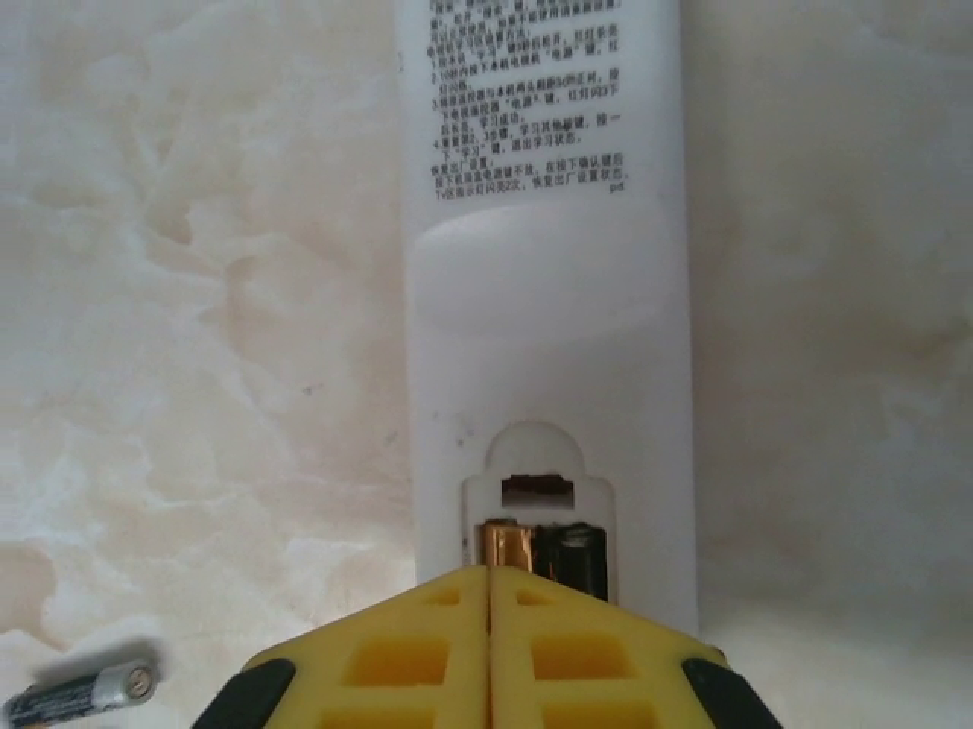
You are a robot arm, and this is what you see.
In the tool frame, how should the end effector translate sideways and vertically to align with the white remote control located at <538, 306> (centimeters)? right by 0.8 centimeters and up by 4.0 centimeters
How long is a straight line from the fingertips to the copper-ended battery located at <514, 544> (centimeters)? ~0.9 centimeters
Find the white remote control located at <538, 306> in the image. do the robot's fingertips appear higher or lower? lower
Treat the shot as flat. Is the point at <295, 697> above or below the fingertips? below
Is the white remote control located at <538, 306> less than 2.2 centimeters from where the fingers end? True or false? false
